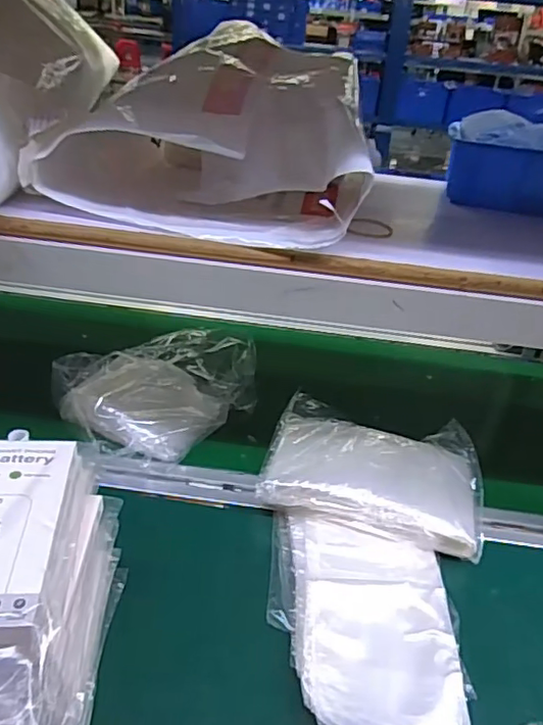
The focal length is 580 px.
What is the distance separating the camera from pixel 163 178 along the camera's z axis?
0.623 m

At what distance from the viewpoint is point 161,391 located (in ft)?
2.051

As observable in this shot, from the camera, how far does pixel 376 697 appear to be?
0.384m

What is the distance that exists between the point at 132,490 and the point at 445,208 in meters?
0.414

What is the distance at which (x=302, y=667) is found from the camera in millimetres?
391

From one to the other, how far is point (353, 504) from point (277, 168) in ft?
0.931

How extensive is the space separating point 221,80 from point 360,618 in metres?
0.438

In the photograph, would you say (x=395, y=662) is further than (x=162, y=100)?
No

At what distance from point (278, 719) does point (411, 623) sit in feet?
0.385

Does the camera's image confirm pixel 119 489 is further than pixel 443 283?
Yes

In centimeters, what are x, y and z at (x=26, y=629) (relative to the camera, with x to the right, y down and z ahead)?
(-11.3, 12.2, 26.6)

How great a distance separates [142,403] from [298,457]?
0.178 meters

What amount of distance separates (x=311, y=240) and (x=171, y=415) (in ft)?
0.846

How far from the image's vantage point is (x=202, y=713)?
386mm

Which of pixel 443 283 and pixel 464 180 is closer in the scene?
pixel 443 283

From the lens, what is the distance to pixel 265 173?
0.467 m

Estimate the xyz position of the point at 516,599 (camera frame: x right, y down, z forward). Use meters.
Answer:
(0.208, 0.201, 0.493)

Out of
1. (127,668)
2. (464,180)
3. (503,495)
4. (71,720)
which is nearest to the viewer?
(71,720)

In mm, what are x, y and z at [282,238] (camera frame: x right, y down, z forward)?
(8, -95, 445)

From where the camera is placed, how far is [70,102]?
0.562m

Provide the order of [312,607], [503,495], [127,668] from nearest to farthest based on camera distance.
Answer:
[127,668] < [312,607] < [503,495]

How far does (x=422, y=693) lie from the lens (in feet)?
1.282

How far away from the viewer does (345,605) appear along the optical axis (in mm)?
433
